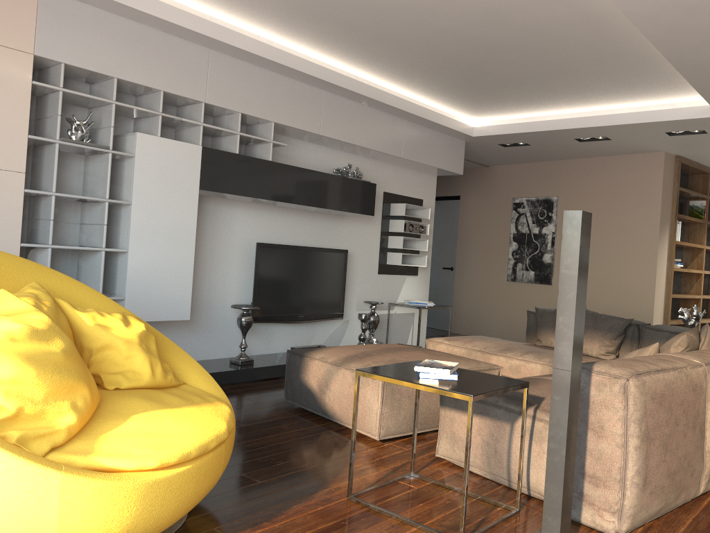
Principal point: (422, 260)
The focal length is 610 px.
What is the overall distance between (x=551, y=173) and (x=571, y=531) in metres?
6.18

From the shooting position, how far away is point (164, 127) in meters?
4.63

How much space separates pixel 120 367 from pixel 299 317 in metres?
3.18

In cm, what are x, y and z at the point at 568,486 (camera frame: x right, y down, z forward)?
(54, 83, 224)

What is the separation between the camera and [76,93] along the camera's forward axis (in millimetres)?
3783

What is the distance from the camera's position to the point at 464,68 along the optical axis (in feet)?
16.8

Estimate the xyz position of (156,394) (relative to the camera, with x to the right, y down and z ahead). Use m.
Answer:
(-1.06, 0.53, 2.43)

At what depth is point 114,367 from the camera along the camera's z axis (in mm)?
2436

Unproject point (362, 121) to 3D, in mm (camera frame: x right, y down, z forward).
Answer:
(-567, -1324, 5801)

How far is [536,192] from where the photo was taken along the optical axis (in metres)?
8.27

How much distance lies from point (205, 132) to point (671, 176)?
5186 mm

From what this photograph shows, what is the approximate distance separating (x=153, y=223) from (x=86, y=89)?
3.32 feet

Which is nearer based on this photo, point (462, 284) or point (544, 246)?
point (544, 246)

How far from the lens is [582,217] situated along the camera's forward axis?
220 cm

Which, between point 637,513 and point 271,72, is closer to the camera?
point 637,513

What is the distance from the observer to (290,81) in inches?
201

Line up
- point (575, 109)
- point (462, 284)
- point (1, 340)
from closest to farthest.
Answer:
point (1, 340) → point (575, 109) → point (462, 284)

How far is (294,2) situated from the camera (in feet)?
13.2

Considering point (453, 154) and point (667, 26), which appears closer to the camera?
point (667, 26)

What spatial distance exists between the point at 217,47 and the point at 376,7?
128 cm

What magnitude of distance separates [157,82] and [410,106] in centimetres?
252

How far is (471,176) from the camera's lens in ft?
30.0

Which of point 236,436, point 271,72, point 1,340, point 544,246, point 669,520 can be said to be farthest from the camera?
point 544,246
